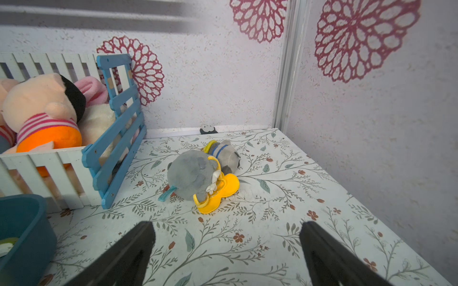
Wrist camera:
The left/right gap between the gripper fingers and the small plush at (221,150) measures 1.2 cm to the left.
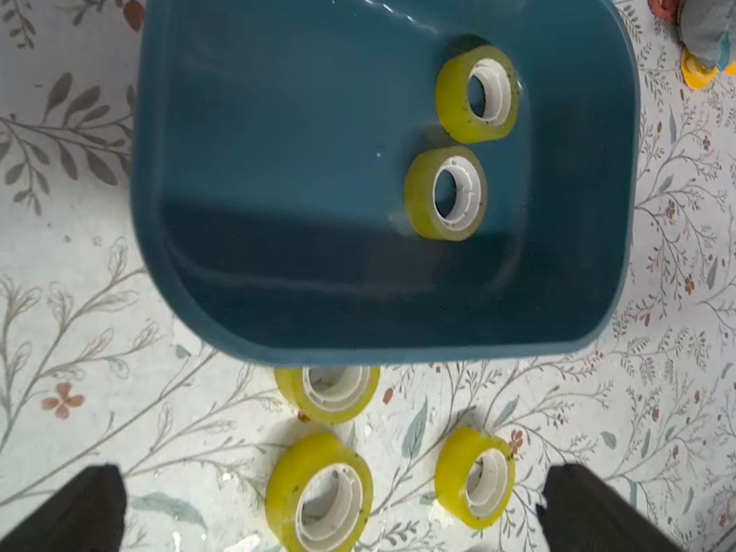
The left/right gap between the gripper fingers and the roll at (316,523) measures 1.4 cm to the left.
